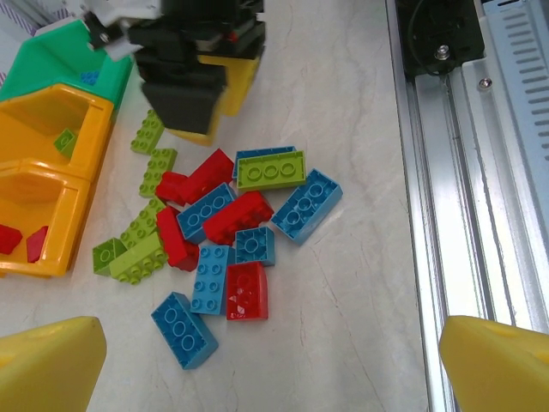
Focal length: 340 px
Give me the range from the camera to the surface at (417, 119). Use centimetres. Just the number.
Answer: 31.8
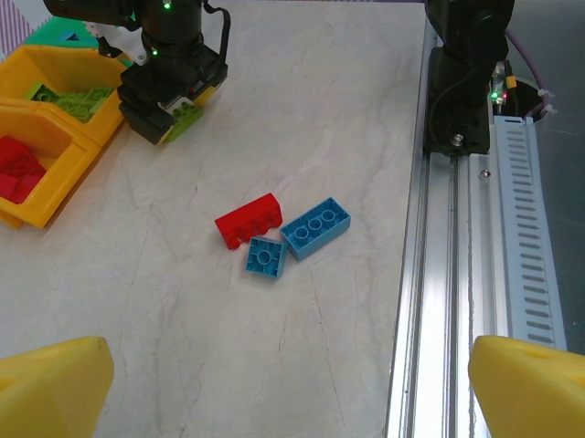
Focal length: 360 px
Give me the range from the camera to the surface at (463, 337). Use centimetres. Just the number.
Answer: 29.5
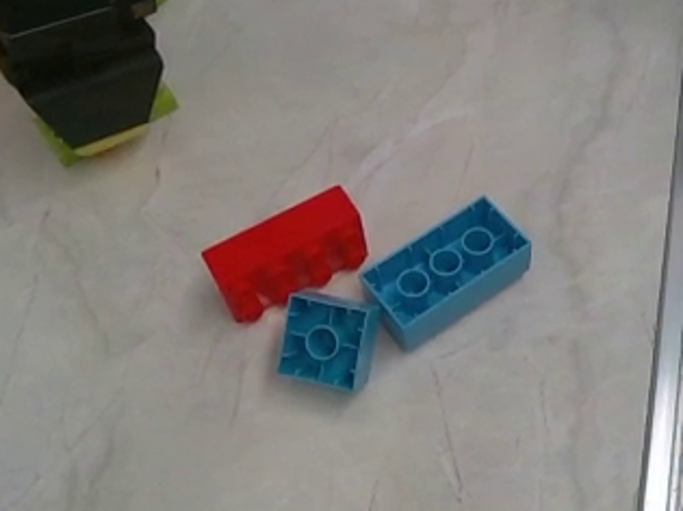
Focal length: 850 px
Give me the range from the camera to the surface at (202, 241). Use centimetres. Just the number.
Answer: 38.8
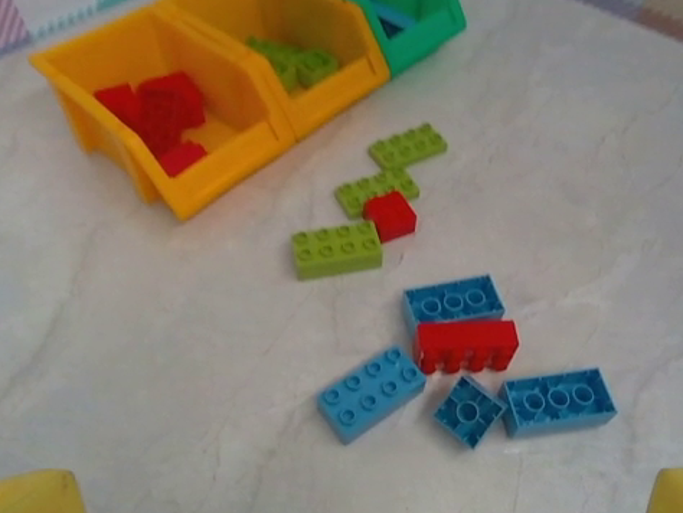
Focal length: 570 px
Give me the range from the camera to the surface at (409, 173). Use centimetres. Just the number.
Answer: 49.1
